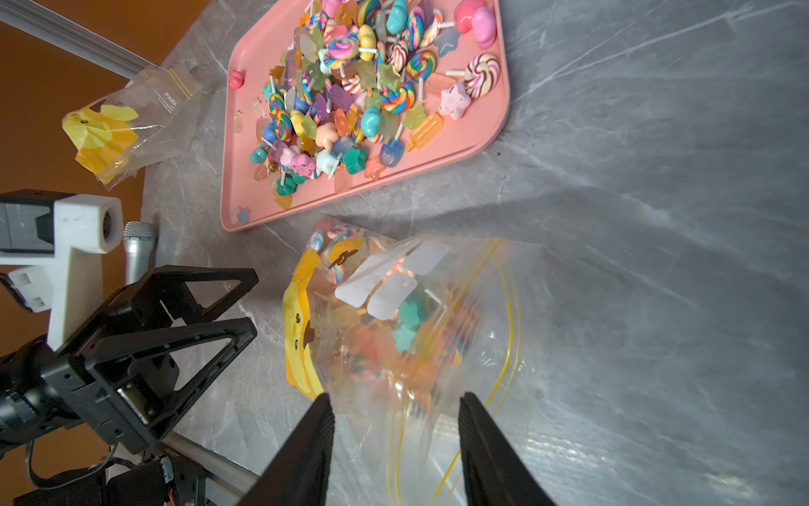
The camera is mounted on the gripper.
Say the depth of the ziploc bag at [136, 129]. (in metres) Round it.
Answer:
about 0.43 meters
How long is the ziploc bag at [136, 129] at its longest point in metres? Round it.
Answer:
about 0.21 meters
The grey microphone at [139, 230] — depth in metres? Round it.
Answer:
about 0.53 meters
Say how far the tray at [251, 208] is from the ziploc bag at [136, 129]. (in metres) Round it.
Answer:
about 0.25 meters
